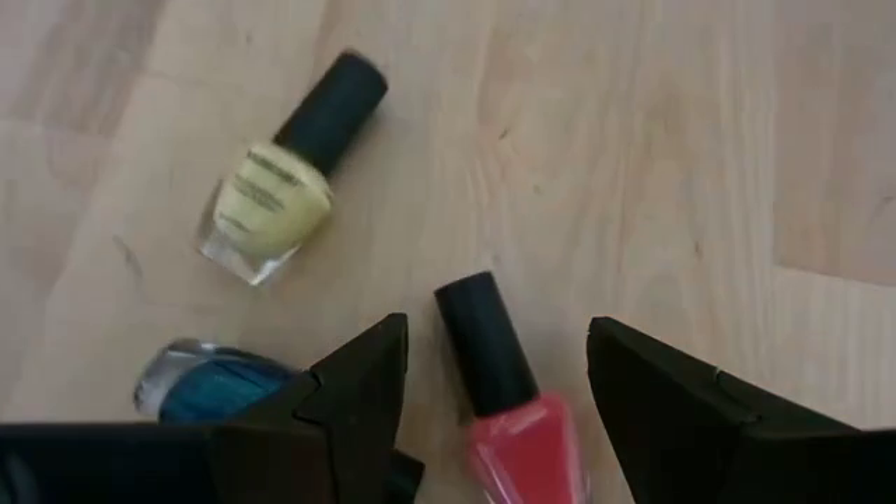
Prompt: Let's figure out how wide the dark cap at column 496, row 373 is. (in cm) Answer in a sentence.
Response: A gripper closing on the dark cap at column 496, row 373 needs an opening of about 1.5 cm.

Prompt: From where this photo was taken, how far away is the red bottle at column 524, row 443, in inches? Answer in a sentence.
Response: The red bottle at column 524, row 443 sits 4.1 in from the camera.

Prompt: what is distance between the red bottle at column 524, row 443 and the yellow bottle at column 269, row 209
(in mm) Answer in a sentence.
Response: From the red bottle at column 524, row 443 to the yellow bottle at column 269, row 209 it is 80 mm.

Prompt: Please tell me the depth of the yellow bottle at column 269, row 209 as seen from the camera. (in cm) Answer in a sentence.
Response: In camera coordinates, the yellow bottle at column 269, row 209 has a depth of 10.4 cm.

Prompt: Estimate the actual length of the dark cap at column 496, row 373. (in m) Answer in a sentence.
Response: Taking its longest dimension, the dark cap at column 496, row 373 measures about 0.032 m.

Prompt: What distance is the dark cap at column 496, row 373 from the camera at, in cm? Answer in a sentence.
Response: Relative to the camera, the dark cap at column 496, row 373 sits at a depth of 10.6 cm.

